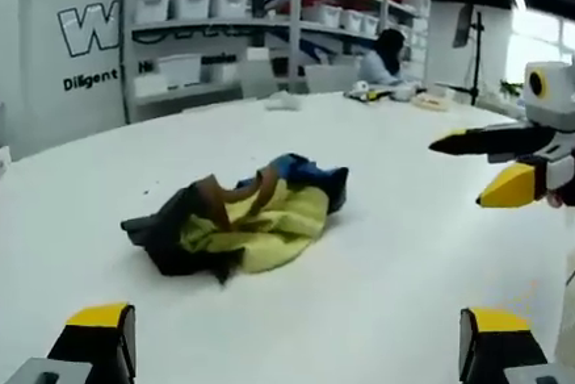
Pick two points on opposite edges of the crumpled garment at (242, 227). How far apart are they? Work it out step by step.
Real span ~ 10.0 cm
Endpoints: (232, 189), (256, 273)
Span in pixels = sqrt((256 - 232)**2 + (273 - 189)**2) = 87 px
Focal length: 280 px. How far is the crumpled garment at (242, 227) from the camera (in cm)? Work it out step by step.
Distance from the camera = focal length * real span / span in pixels = 280 * 10.0 / 87 = 32.2 cm
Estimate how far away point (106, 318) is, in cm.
8.0
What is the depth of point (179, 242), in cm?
26.5
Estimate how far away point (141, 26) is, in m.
1.47
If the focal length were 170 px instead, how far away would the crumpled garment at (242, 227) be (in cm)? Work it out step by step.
Distance from the camera = focal length * real span / span in pixels = 170 * 10.0 / 87 = 19.5 cm
